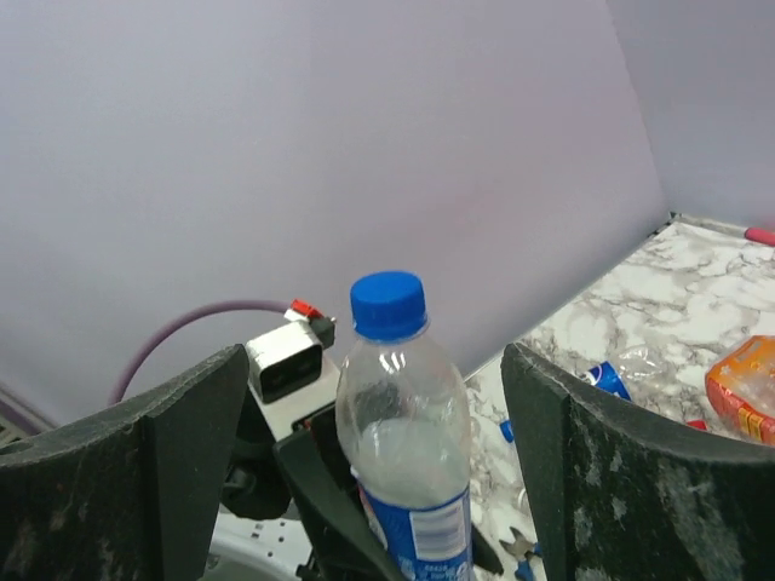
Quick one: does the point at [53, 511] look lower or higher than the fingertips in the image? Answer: In the image, the point at [53, 511] appears lower than the fingertips.
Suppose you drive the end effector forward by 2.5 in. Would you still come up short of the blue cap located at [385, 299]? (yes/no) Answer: No.
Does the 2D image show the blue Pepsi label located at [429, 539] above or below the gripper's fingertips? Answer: In the 2D image, the blue Pepsi label located at [429, 539] is below the gripper's fingertips.
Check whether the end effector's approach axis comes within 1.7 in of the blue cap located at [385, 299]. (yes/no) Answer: Yes.
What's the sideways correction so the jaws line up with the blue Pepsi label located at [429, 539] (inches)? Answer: 0.9 in to the right, roughly.
